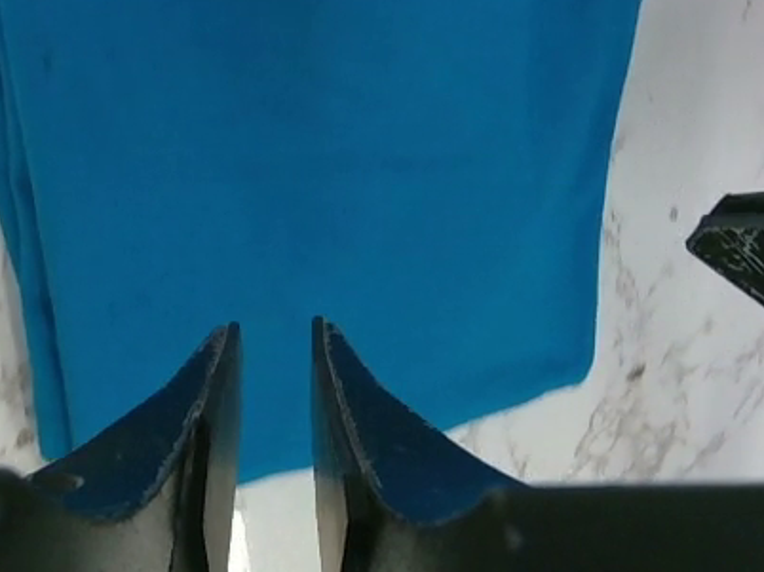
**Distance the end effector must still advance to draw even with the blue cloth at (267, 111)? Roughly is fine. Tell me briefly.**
Approx. 4 in.

